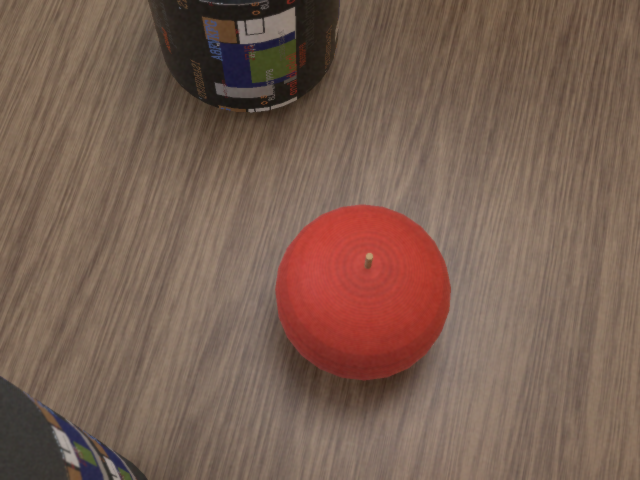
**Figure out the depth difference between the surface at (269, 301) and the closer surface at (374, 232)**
The depth gap between the surface at (374, 232) and the farther surface at (269, 301) is 5.4 cm.

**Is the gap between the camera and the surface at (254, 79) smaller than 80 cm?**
yes

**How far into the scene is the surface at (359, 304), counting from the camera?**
Relative to the camera, the surface at (359, 304) sits at a depth of 31.7 cm.

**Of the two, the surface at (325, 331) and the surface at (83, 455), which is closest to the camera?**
The nearer to the camera, of the surface at (325, 331) and the surface at (83, 455), is the surface at (83, 455).

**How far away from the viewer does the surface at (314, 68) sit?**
The camera is separated from the surface at (314, 68) by 39.6 cm.

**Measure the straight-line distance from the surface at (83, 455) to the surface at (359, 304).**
The surface at (83, 455) and the surface at (359, 304) are 11.7 cm apart.

